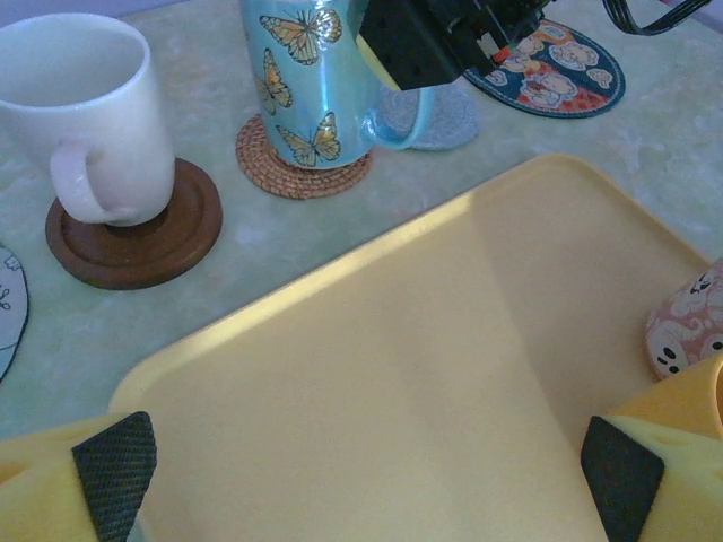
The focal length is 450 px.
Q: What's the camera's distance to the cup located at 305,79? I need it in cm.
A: 26 centimeters.
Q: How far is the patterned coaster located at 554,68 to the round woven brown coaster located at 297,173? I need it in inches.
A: 12 inches.
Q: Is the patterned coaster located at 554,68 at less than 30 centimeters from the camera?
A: Nope.
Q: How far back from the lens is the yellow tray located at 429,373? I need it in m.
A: 0.26 meters.
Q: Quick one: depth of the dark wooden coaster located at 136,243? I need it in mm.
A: 282 millimeters.
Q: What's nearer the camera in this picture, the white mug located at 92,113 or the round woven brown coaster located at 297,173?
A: The white mug.
